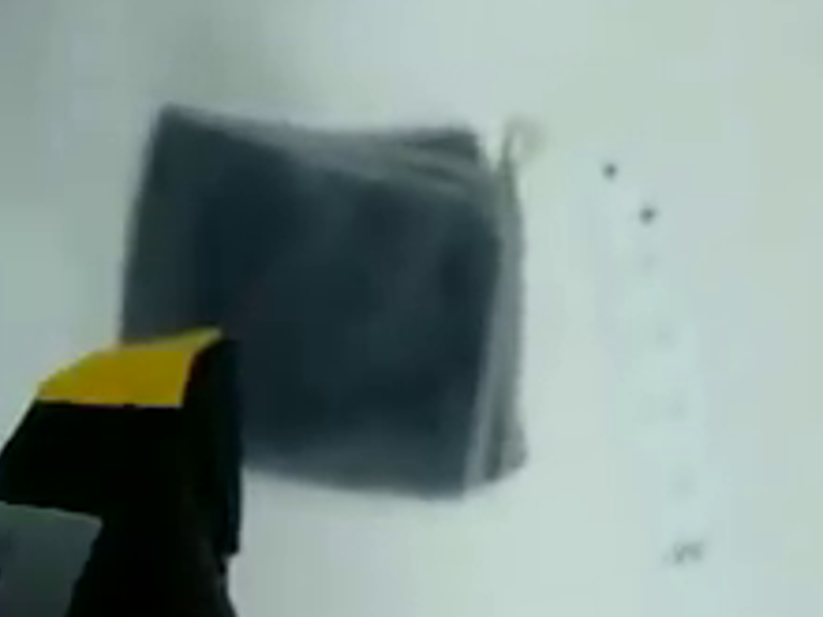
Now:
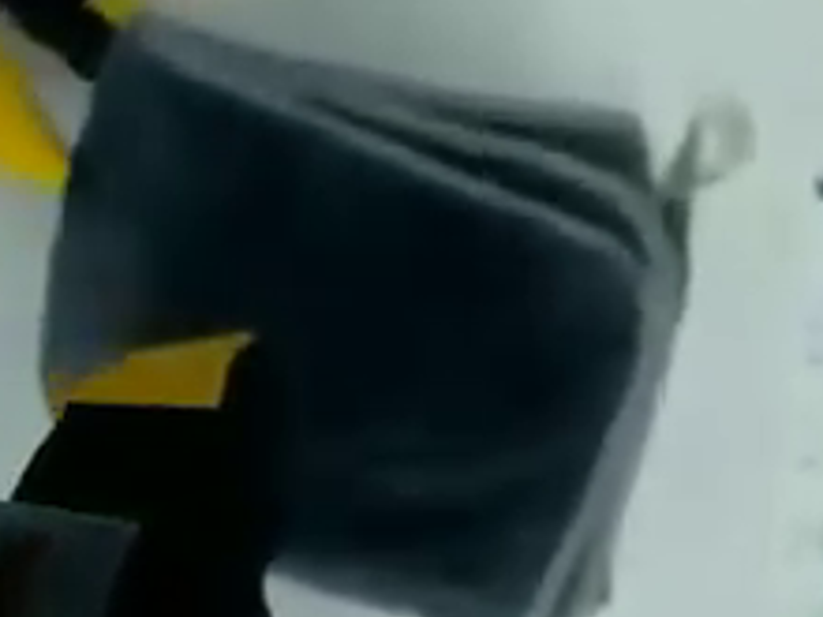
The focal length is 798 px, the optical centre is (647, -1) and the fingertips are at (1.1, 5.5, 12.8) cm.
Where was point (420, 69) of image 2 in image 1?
[295, 113]
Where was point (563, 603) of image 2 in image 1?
[487, 459]
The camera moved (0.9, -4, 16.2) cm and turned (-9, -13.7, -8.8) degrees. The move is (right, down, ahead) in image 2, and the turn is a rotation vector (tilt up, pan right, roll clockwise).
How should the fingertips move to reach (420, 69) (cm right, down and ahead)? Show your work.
In image 1: (295, 113)
Lens distortion: too large to triangulate
Depth ~ 27.4 cm
Right of the camera ~ -8.0 cm
Down from the camera ~ 2.5 cm
Offset = (right, down, depth) - fingertips = (-8.0, 2.5, 27.4) - (1.1, 5.5, 12.8) = (-9.1, -3.0, 14.6) cm
Would closing now pinch that exact spot? no
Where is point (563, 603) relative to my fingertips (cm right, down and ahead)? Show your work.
In image 1: (487, 459)
Lens distortion: too large to triangulate
Depth ~ 19.9 cm
Right of the camera ~ -2.7 cm
Down from the camera ~ 19.3 cm
Offset = (right, down, depth) - fingertips = (-2.7, 19.3, 19.9) - (1.1, 5.5, 12.8) = (-3.8, 13.8, 7.1) cm
Would closing now pinch that exact spot? no
